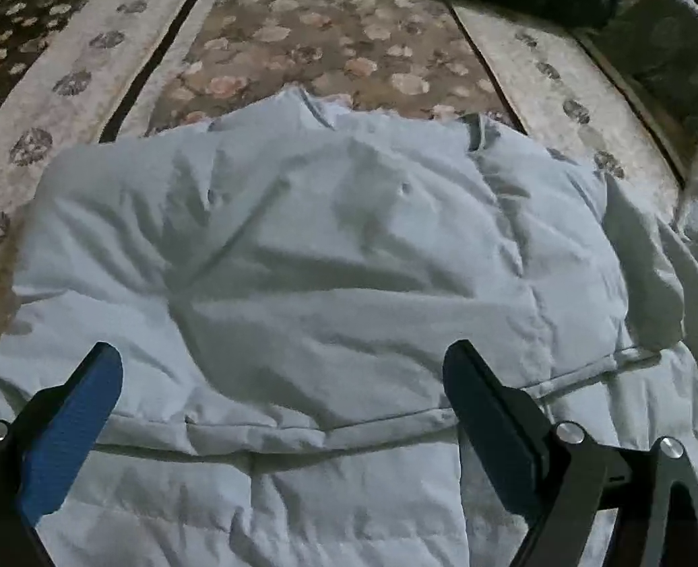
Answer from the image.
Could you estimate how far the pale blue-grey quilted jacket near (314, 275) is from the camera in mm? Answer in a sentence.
It's about 203 millimeters away.
